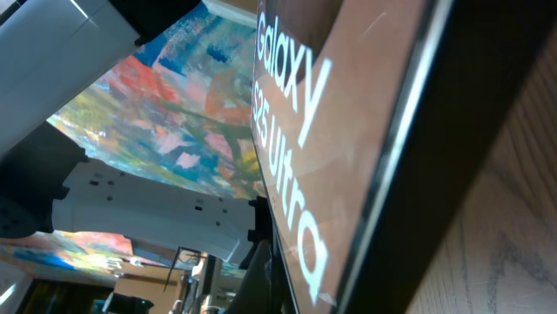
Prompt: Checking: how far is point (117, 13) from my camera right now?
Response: 6.3 inches

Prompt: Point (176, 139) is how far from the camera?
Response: 46.7 inches

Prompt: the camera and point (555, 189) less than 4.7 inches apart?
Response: no

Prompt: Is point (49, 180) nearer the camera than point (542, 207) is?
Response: no

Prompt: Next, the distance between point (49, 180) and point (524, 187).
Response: 16.0 inches

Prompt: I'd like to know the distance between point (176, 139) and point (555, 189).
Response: 45.9 inches

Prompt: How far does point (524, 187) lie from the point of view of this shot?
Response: 8.7 inches

